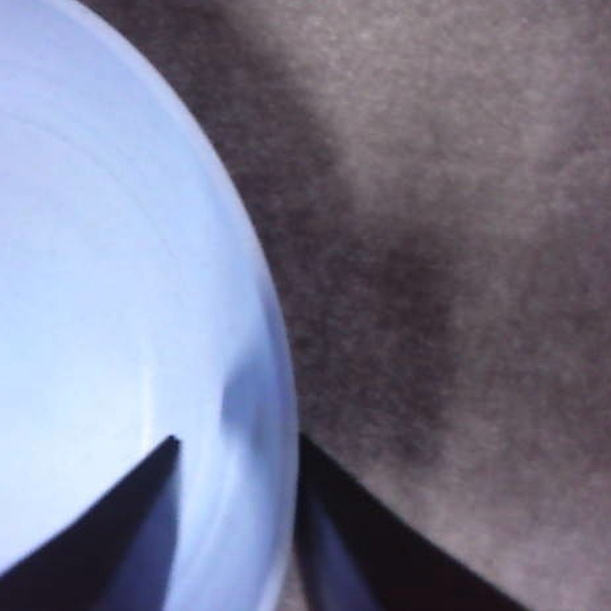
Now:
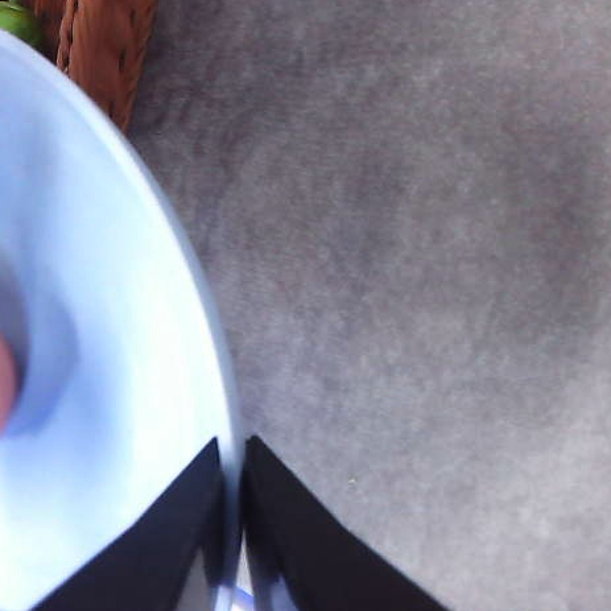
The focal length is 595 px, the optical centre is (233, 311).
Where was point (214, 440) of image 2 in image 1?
on the gripper
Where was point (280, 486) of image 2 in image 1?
on the gripper
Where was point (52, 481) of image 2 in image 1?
out of view
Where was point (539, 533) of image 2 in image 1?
out of view
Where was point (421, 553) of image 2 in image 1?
out of view
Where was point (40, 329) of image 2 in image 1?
out of view
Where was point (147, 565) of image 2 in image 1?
on the gripper
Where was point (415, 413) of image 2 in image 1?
hidden
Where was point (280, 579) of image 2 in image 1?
on the gripper
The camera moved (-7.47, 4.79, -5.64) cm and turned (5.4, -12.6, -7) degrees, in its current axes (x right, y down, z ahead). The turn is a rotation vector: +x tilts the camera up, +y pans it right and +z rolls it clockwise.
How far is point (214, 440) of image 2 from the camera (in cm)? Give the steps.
Same point in image 1: it moves with the camera, so can't triangulate
Estimated depth ≈ 12.2 cm
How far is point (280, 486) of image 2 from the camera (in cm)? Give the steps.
Same point in image 1: it moves with the camera, so can't triangulate
Estimated depth ≈ 9.9 cm
